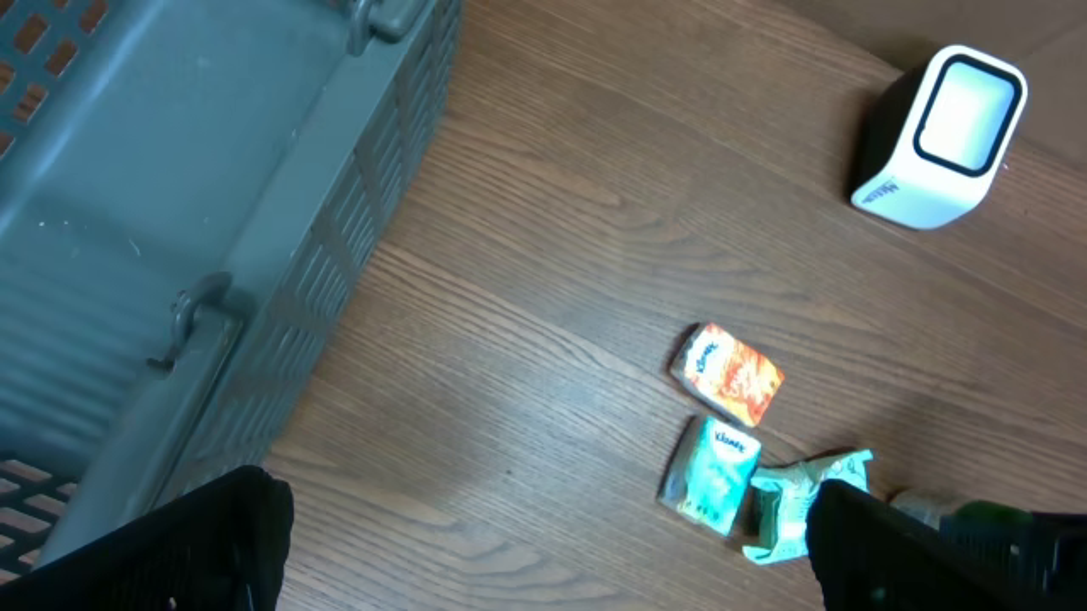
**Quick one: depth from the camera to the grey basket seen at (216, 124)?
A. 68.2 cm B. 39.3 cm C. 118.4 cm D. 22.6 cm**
B

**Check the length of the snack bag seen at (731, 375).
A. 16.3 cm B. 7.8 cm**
B

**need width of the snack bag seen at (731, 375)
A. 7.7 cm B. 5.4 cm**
B

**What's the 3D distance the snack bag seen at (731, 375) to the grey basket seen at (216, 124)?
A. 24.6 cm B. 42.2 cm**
B

